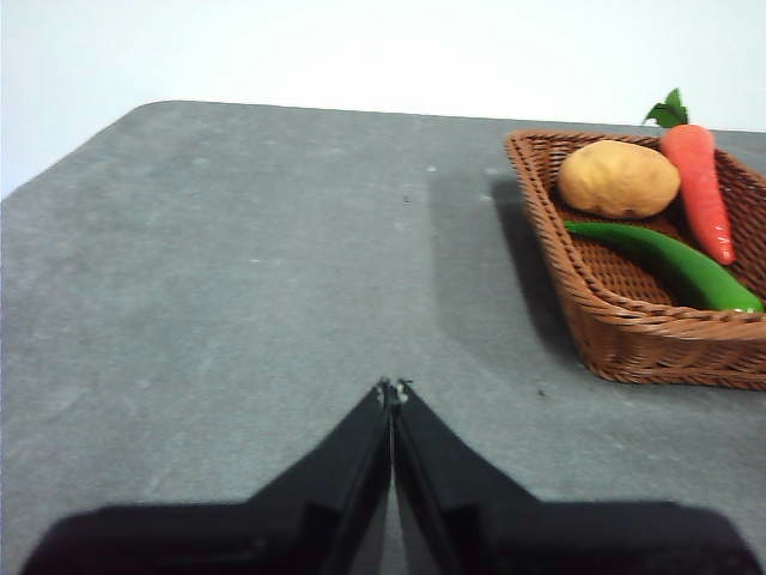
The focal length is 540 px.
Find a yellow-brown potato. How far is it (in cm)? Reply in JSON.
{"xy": [619, 179], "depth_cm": 43.0}
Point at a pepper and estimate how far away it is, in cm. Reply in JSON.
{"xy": [670, 262], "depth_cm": 35.8}
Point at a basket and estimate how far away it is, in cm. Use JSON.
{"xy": [634, 330], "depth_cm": 25.5}
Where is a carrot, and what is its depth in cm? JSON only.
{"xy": [700, 193], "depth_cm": 42.7}
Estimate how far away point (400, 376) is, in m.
0.303
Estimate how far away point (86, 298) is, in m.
0.347
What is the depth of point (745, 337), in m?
0.252
